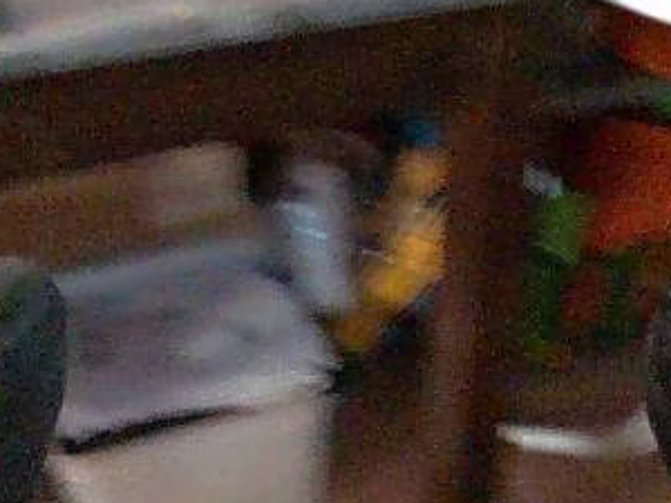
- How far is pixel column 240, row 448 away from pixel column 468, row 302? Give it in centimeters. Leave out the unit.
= 36
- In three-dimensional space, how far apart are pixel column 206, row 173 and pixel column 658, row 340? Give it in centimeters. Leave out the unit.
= 105
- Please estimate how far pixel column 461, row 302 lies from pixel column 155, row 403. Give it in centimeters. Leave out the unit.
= 34
